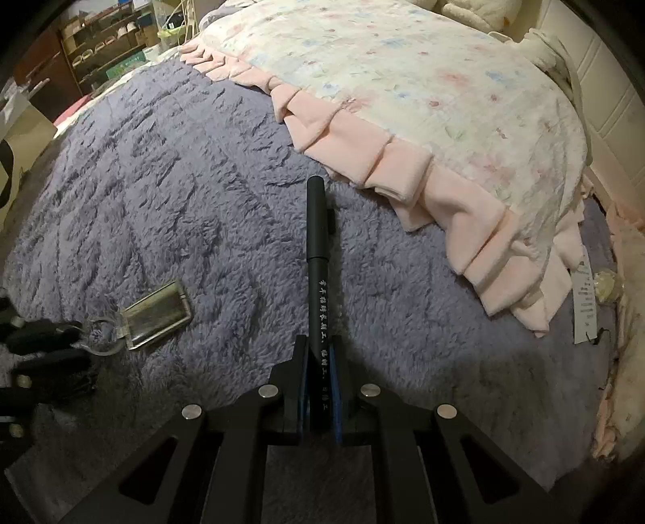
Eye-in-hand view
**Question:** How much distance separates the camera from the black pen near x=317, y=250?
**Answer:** Relative to the camera, the black pen near x=317, y=250 sits at a depth of 12.3cm.

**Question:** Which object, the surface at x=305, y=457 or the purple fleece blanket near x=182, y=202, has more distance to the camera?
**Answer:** Comparing how far the surface at x=305, y=457 and the purple fleece blanket near x=182, y=202 are from the camera, the farther is the purple fleece blanket near x=182, y=202.

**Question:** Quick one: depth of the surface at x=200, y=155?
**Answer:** The distance from the camera to the surface at x=200, y=155 is 15.9cm.

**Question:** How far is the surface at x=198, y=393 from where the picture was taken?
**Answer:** Looking through the camera, the surface at x=198, y=393 is about 10.4cm away.

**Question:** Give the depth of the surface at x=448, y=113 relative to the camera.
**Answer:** The distance between the lens and the surface at x=448, y=113 is 11.6cm.

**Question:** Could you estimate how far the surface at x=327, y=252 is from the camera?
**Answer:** The camera sees the surface at x=327, y=252 at a depth of 12.4cm.

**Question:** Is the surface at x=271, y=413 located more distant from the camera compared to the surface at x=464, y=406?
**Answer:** no

